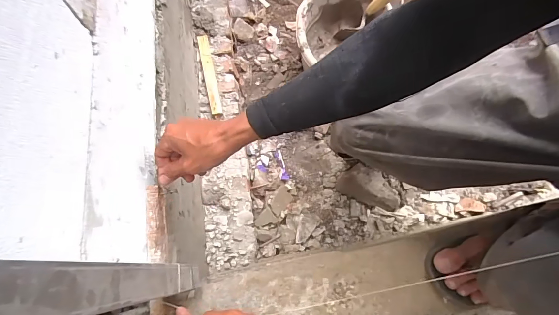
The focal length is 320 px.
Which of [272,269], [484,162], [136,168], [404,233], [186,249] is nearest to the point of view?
[484,162]

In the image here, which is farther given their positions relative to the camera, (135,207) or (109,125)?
(135,207)

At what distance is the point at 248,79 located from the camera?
3.350ft

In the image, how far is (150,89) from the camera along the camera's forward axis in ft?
1.75

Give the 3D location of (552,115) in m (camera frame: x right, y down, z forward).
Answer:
(0.310, -0.048, 0.361)

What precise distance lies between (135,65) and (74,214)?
278mm

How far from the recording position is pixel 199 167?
424 millimetres

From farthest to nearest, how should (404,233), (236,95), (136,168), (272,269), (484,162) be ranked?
(236,95), (404,233), (272,269), (136,168), (484,162)

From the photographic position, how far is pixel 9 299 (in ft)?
0.48

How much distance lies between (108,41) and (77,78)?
103mm

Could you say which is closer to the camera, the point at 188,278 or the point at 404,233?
the point at 188,278

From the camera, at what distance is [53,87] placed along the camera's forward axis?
0.29m

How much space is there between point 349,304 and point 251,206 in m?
0.41

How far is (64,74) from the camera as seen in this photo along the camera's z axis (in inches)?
12.19

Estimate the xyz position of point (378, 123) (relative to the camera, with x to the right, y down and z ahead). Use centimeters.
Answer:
(15.1, -5.2, 48.5)

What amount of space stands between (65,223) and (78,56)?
17.8 cm

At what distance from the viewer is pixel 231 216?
82.5cm

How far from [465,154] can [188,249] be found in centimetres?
50.5

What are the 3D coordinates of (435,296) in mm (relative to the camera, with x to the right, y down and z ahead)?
(244, 216, 497)

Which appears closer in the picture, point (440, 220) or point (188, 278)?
point (188, 278)

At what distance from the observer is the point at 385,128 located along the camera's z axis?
18.98 inches

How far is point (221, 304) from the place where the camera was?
48.5cm

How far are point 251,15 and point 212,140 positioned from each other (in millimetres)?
788
